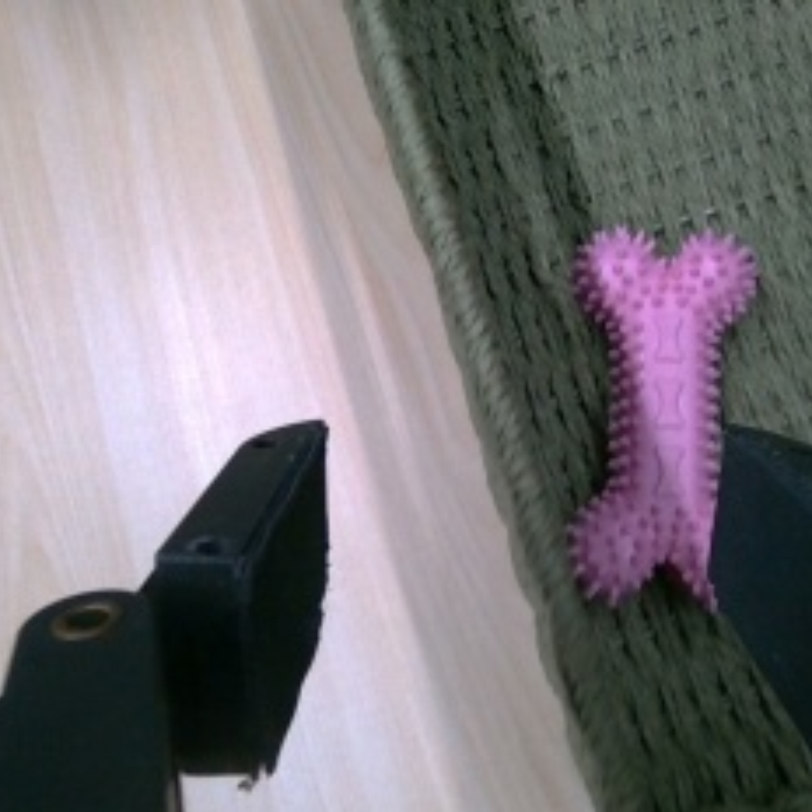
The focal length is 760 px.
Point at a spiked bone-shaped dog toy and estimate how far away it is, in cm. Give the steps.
Location: (663, 302)
Opposite edges: (644, 577), (667, 260)
Size in the image = sqrt((667 - 644)^2 + (577 - 260)^2) = 318 px
True size ≈ 9.8 cm
Depth = focal length * true size / size in the image = 760 * 9.8 / 318 = 23.4 cm
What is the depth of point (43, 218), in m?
0.306
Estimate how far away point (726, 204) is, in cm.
26.9
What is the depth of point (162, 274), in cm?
29.4
